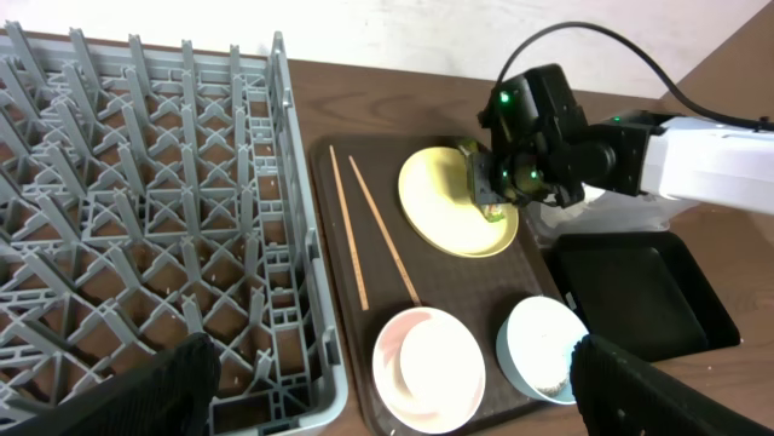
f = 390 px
Does the brown tray at [474, 288] have to shift right to be in line with the gripper, which stays put? (Y/N) -> N
Horizontally in the frame, is the light blue bowl at [538, 309] to the right or left of the hand? -> right
